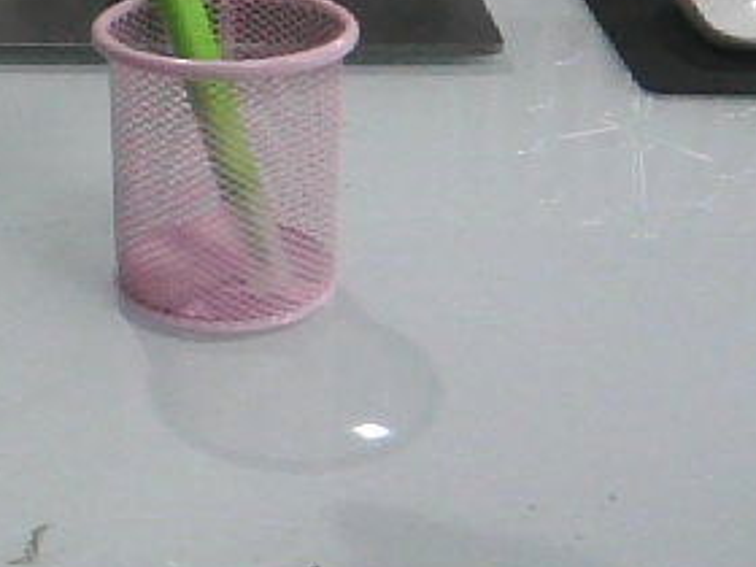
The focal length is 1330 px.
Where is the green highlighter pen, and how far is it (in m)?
(184, 1), 0.468 m
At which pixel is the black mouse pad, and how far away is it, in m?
(657, 31), 0.756 m
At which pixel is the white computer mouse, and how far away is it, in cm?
(741, 12), 70.6 cm
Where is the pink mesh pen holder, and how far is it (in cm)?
(228, 101), 42.0 cm
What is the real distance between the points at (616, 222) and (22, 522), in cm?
28.2
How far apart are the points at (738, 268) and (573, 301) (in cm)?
7.2
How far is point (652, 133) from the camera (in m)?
0.624
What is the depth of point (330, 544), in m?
0.360
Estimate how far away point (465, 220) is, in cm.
54.1
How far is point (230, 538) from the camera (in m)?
0.362
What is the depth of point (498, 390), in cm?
42.5
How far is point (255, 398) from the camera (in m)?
0.424
